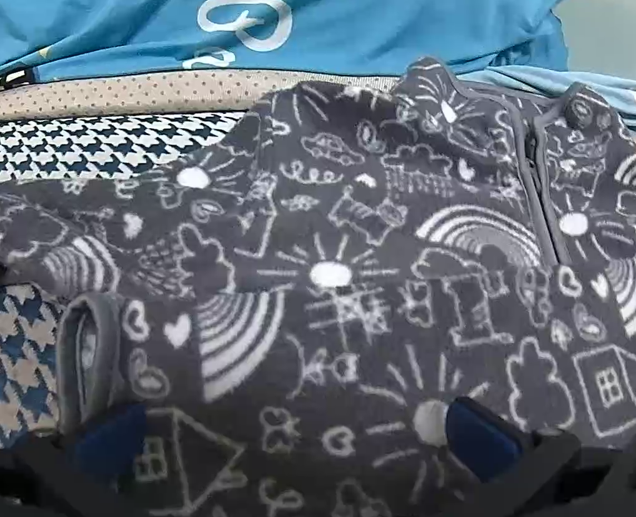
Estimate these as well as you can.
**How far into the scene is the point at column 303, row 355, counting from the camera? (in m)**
0.165

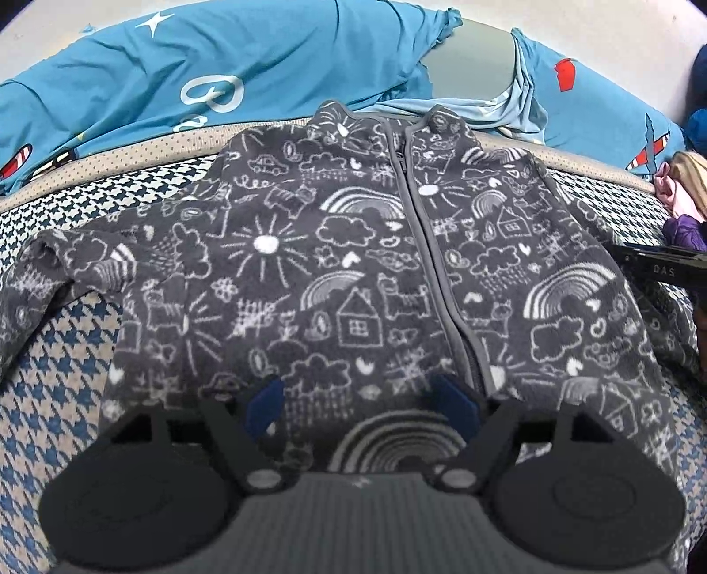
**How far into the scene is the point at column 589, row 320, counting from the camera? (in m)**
0.190

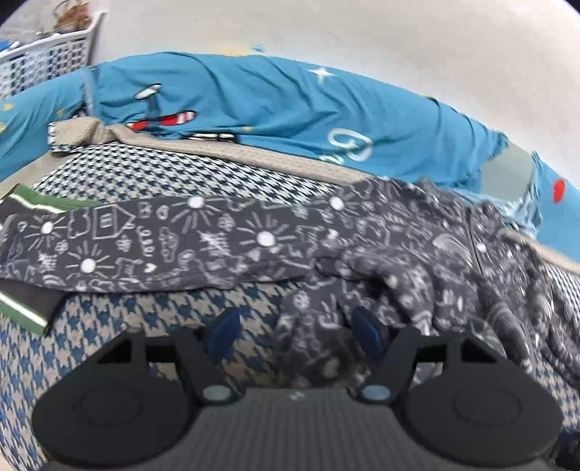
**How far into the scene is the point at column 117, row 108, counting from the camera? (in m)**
0.418

